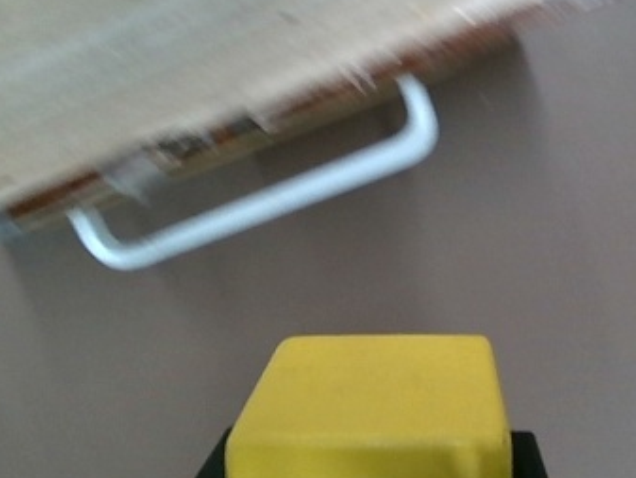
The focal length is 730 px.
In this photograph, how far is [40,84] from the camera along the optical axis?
369 millimetres

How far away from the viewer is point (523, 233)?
44.9 centimetres

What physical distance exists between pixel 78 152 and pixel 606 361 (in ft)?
1.093

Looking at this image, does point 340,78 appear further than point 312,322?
No

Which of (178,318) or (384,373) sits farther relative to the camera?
(178,318)

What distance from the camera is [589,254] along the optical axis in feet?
1.453

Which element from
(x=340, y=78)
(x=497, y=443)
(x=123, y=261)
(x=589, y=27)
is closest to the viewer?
(x=497, y=443)

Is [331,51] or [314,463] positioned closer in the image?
[314,463]

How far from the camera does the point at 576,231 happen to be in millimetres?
442

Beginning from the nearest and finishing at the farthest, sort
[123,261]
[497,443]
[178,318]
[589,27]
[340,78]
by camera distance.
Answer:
[497,443] → [340,78] → [123,261] → [589,27] → [178,318]

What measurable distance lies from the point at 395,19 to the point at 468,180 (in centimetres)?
14.8

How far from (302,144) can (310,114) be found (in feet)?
0.618

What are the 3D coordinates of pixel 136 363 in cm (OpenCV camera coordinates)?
(-11.9, 8.3, 51.8)

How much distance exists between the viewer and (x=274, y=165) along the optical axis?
1.556ft

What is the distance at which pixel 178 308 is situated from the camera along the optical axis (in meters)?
0.505

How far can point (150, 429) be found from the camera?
0.524 metres

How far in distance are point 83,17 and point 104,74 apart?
0.027 metres

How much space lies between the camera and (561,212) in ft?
1.450

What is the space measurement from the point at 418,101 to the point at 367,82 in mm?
40

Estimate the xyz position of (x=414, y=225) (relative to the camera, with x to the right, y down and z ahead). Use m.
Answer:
(0.062, -0.008, 0.463)

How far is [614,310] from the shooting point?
0.446 meters

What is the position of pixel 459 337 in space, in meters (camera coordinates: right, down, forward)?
(0.033, 0.023, 0.170)

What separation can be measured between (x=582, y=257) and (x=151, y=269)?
280 mm
